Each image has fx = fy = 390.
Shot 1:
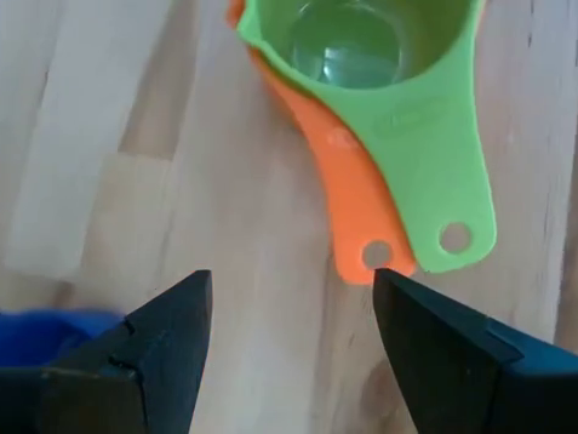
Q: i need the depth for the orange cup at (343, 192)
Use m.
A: 0.138 m, roughly.
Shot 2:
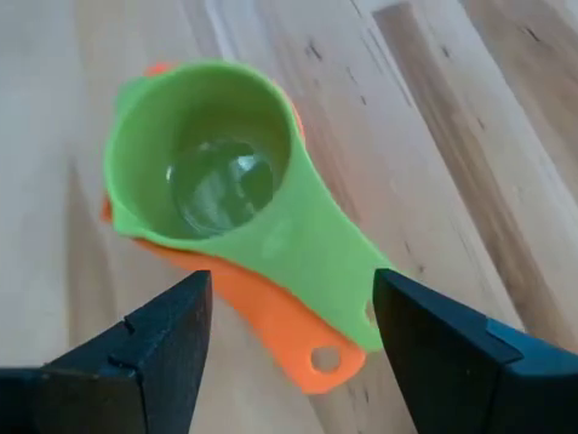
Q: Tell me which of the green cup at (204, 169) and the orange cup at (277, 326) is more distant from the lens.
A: That would be the green cup.
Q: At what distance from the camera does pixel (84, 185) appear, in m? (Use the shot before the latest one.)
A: About 0.197 m.
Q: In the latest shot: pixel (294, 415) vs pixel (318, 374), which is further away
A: It's pixel (294, 415).
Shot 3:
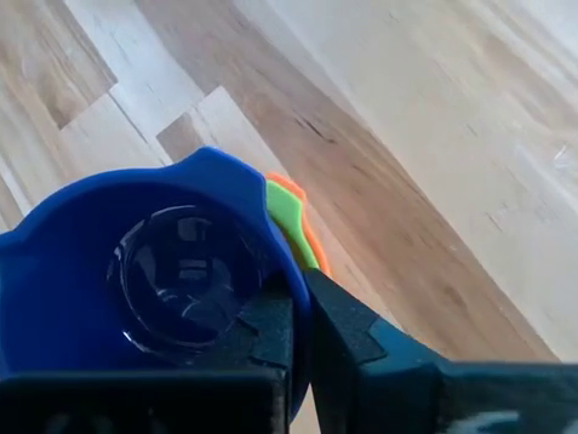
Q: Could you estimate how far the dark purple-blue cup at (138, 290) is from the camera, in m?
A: Roughly 0.124 m from the viewpoint.
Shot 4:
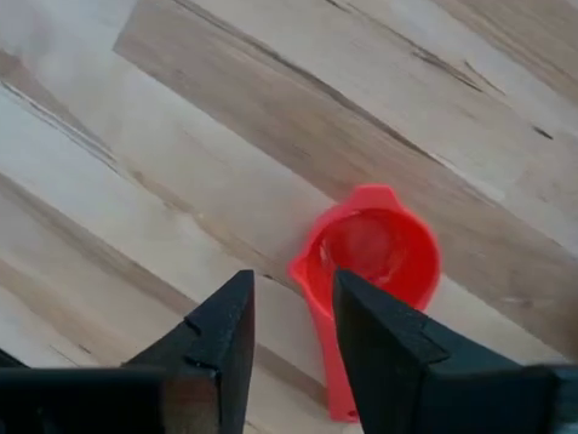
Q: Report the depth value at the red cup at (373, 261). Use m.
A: Somewhere near 0.201 m.
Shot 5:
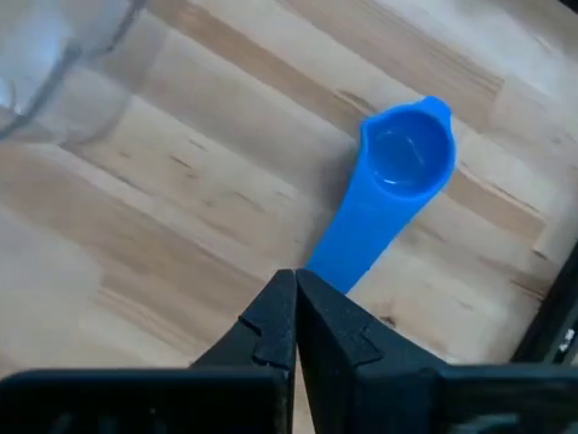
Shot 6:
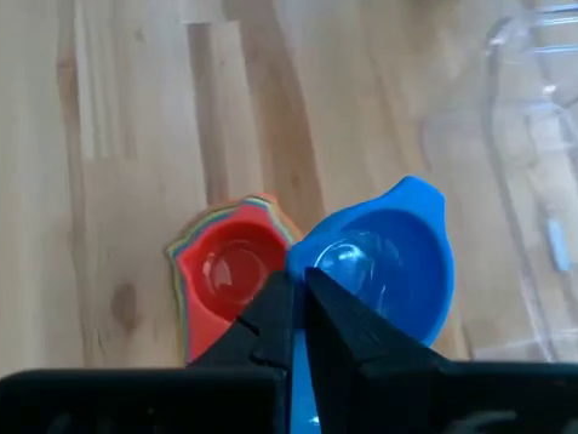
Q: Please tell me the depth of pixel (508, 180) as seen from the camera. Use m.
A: I'd estimate 0.339 m.
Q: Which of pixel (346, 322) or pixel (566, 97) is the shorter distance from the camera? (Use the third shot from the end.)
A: It looks like pixel (346, 322) is nearer.
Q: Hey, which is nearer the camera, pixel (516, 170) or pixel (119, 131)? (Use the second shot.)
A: Going with pixel (119, 131).
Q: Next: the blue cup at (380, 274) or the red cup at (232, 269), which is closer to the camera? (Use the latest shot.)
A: The blue cup, I think.
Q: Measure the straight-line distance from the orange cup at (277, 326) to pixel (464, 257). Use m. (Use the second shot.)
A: That's roughly 0.098 m.
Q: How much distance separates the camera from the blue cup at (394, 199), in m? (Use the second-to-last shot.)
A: 0.228 m, roughly.
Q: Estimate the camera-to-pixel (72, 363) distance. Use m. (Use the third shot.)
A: Roughly 0.103 m.
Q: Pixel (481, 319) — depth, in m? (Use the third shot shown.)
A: Its depth is about 0.175 m.
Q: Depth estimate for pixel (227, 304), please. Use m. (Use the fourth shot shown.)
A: The camera is 0.080 m from pixel (227, 304).
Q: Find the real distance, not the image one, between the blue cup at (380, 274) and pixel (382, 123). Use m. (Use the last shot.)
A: Looks like 0.227 m.
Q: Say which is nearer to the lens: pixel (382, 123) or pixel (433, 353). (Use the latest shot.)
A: The nearer one is pixel (433, 353).
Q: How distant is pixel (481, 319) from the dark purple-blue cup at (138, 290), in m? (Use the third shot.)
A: ~0.143 m
